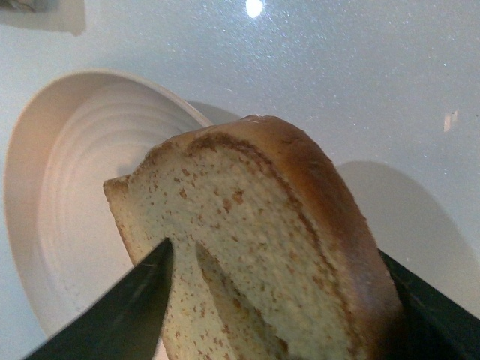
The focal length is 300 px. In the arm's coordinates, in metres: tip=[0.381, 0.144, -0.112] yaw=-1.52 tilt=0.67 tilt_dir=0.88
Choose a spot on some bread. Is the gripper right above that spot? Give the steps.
Bread: pixel (254, 226)
Going straight down, the gripper lands at: (263, 250)
Gap right in the picture ≈ 0.008 m, ignoring height (the point only appears left of the landing spot because of the viewpoint)
Gap up in the picture ≈ 0.014 m
Picture right, in the arm's axes = (cos(yaw), sin(yaw)) = (cos(-1.52), sin(-1.52)) = (0.051, -0.999)
Picture up, in the arm's axes = (-sin(yaw), cos(yaw)) = (0.999, 0.051)
Move = gap right × picture right + gap up × picture up = 0.008 × (0.051, -0.999) + 0.014 × (0.999, 0.051) = (0.014, -0.007) m
Goal = tip + move = (0.381, 0.144) + (0.014, -0.007) = (0.395, 0.137) m
Length of the move = √(0.014² + (-0.007)²) = 0.016 m
Lined up (within 0.02 m)? 0.016 < 0.02, so yes
